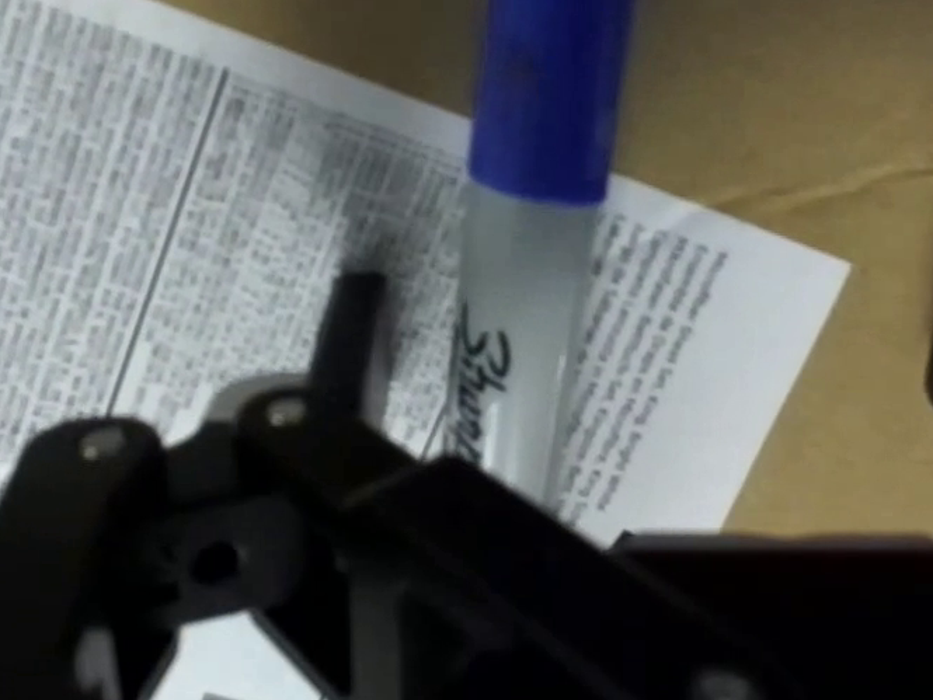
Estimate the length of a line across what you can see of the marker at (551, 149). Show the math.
Real size ≈ 1.9 cm
Opposite edges: (472, 139), (611, 158)
Size in pixels = √((611 − 472)² + (158 − 139)²) = 140 px
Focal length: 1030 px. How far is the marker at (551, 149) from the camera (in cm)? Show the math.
Depth = focal length × real size / size in pixels = 1030 × 1.9 / 140 = 14.0 cm
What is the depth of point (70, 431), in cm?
10.6
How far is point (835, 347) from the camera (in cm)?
16.6
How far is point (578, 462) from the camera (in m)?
0.168
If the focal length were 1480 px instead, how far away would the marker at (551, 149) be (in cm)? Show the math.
Depth = focal length × real size / size in pixels = 1480 × 1.9 / 140 = 20.1 cm
